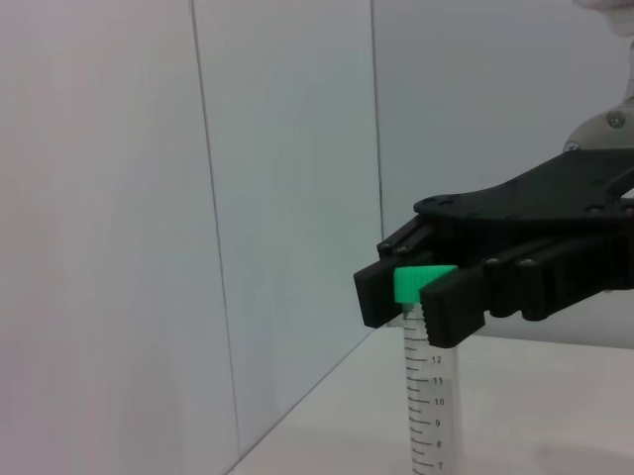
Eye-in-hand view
Operator: what is distance of the spot at (607, 297) to the camera
Robot: Maybe 0.763 m.
Operator: How far from the camera would you say the spot at (364, 403) is?
Robot: Its depth is about 0.646 m.
Operator: Estimate the camera's range to the spot at (481, 70).
Robot: It's about 0.757 m away.
Operator: camera to the spot at (367, 395) distance pls
Robot: 0.664 m.
Operator: The spot at (212, 136) is how far from the spot at (367, 395)?
Robot: Looks like 0.337 m.
Operator: Pick the farther one: the spot at (599, 320) or the spot at (212, 136).
Robot: The spot at (599, 320), by depth.
